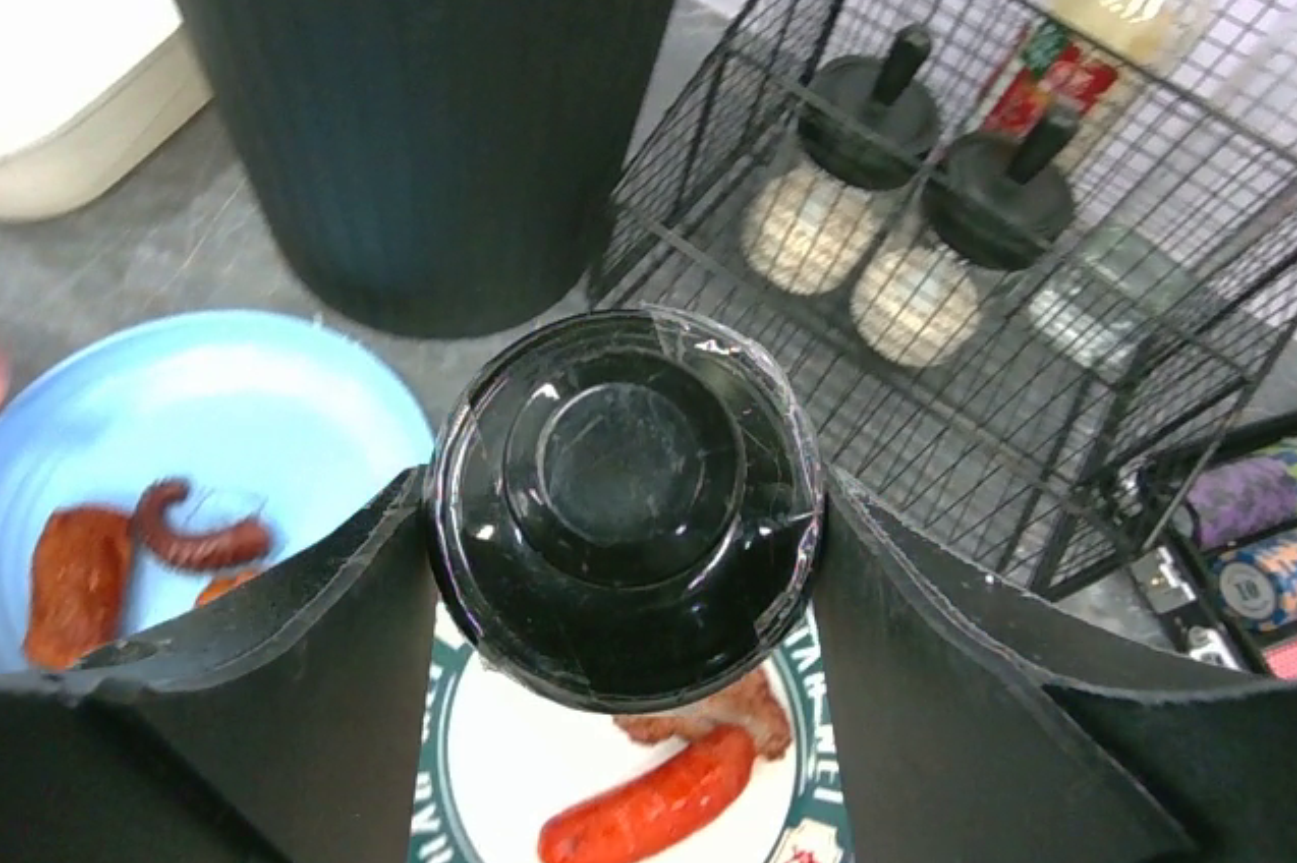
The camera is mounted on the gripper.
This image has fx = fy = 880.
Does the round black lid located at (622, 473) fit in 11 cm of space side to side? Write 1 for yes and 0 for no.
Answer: 1
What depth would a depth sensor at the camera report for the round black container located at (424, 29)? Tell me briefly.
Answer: Its depth is about 27.5 cm.
